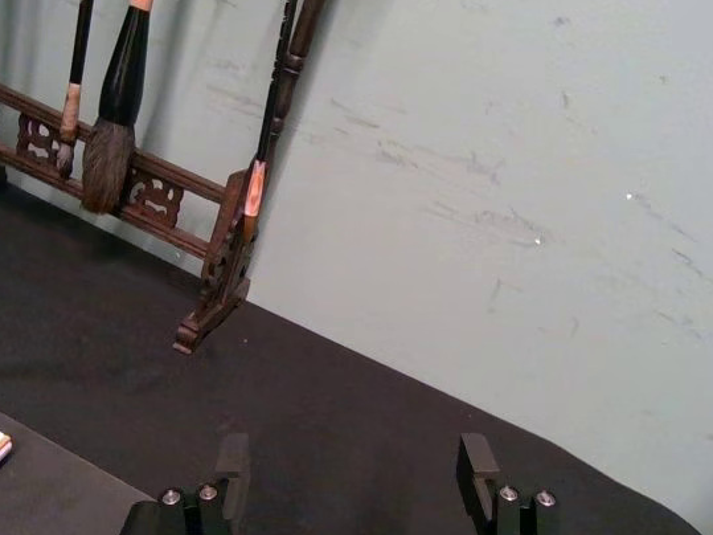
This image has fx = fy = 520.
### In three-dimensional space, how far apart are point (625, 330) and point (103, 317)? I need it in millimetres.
That's roughly 372 mm.

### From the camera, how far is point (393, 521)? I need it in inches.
The camera is 11.7 in from point (393, 521).

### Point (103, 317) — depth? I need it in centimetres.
Close to 35.9 cm.

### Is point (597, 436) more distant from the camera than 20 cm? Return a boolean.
true

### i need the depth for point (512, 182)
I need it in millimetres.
Around 366 mm.

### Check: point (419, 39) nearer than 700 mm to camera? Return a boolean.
true

